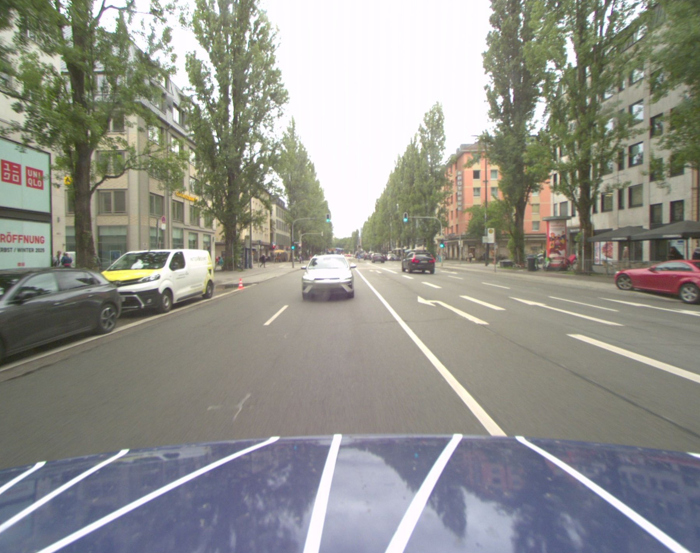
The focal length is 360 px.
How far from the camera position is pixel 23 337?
5283 millimetres

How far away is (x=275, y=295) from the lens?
14605 mm

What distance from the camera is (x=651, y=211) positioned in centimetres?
2774

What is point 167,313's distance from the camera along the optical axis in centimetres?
992

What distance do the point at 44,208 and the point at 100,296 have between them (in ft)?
60.4

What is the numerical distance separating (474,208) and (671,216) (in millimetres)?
28328

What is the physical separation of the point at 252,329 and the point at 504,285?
14.1 metres

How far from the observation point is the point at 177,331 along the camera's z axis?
318 inches

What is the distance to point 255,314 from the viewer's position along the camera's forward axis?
10.1 meters

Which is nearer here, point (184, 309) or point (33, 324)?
point (33, 324)

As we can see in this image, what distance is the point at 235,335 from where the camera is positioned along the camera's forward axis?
297 inches

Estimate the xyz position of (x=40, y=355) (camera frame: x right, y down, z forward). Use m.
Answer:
(-5.39, 1.37, 6.05)

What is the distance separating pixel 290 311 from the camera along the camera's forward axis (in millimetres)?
10604

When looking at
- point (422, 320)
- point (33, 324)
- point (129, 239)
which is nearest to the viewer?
point (33, 324)

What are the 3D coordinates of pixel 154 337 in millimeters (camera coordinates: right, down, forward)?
(-4221, 1300, 7541)

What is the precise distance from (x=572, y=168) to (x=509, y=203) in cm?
1159

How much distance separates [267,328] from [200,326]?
1.76 meters

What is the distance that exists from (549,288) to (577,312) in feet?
24.3

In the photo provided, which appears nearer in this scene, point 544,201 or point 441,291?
point 441,291

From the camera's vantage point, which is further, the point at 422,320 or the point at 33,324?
the point at 422,320

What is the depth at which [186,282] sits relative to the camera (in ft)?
36.6

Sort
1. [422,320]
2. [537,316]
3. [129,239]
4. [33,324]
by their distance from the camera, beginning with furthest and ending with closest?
[129,239] → [537,316] → [422,320] → [33,324]

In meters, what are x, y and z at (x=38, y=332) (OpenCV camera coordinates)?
(-4.99, 0.89, 5.54)
